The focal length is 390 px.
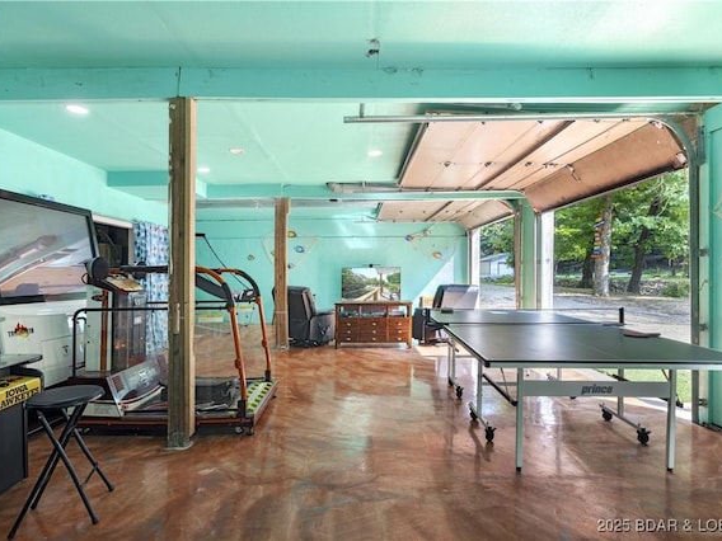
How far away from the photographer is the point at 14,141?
4283 mm

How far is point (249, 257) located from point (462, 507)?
869 centimetres

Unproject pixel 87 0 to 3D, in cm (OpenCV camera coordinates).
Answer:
(-153, -151, 221)

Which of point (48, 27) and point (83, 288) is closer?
point (48, 27)

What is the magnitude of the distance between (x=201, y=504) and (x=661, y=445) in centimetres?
324

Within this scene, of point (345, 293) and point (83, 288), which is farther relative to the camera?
point (345, 293)

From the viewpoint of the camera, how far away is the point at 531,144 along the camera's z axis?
12.8 feet

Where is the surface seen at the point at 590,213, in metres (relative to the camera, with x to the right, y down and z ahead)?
(3.92, -0.97, 6.49)

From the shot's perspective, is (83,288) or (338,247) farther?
(338,247)

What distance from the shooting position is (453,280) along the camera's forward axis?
10.1 m

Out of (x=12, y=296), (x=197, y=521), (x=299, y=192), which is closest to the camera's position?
(x=197, y=521)

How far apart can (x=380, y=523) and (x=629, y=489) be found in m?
1.54

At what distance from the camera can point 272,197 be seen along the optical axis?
685cm

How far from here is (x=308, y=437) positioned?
3079 mm

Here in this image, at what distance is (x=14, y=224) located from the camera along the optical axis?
12.7ft

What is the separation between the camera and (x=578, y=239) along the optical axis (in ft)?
21.6

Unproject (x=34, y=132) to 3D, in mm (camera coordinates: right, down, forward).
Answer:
(-3464, -1470, 4232)

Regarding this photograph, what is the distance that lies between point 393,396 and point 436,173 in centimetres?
286

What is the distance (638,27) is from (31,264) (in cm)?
550

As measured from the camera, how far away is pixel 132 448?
2.96m

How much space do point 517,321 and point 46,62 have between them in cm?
442

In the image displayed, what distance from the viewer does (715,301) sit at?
3140 millimetres

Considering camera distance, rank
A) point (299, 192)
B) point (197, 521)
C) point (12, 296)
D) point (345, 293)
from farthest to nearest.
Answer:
point (345, 293)
point (299, 192)
point (12, 296)
point (197, 521)
